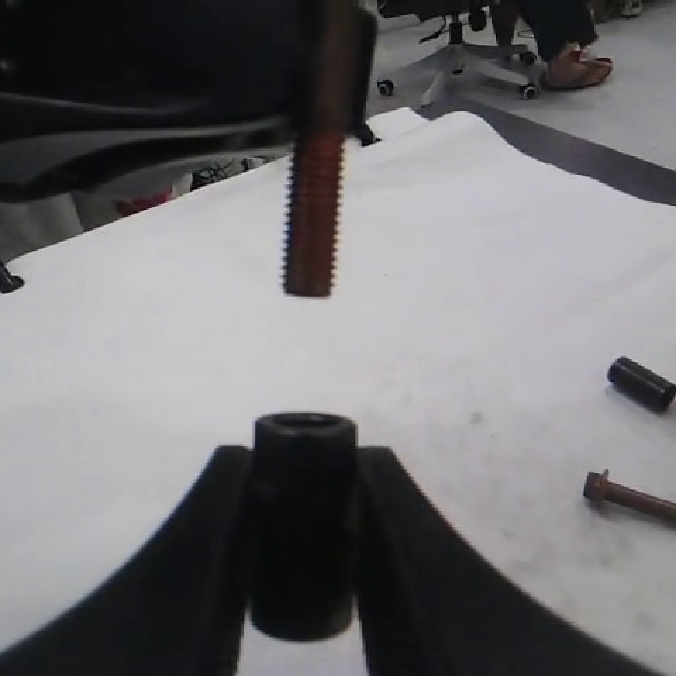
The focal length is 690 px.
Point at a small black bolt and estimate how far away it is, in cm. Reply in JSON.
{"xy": [3, 272], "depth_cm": 66.5}
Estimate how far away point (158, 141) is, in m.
0.12
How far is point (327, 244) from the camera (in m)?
0.12
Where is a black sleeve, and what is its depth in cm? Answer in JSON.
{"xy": [303, 528], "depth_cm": 10.7}
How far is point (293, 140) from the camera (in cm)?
11.5
